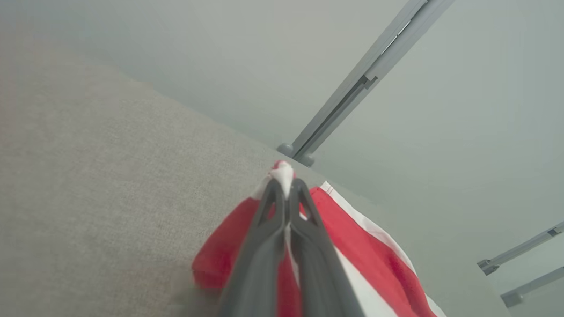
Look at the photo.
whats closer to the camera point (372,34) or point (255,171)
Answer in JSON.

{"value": "point (255,171)"}

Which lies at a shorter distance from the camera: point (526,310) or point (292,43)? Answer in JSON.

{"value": "point (292,43)"}

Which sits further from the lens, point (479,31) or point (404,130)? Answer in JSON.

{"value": "point (404,130)"}

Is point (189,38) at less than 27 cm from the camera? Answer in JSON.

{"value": false}

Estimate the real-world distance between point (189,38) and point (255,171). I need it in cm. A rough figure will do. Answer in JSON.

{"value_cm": 37}

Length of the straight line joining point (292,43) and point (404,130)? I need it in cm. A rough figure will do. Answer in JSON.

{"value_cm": 37}

